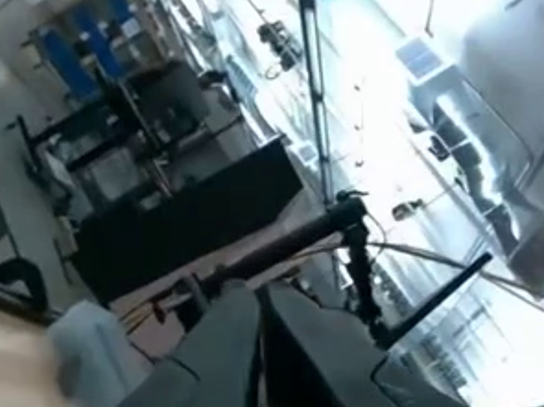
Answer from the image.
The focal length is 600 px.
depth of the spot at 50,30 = 4.70 m
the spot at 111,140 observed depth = 4.54 m
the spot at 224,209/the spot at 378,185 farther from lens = The spot at 378,185
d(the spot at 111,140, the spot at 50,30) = 1.09 m
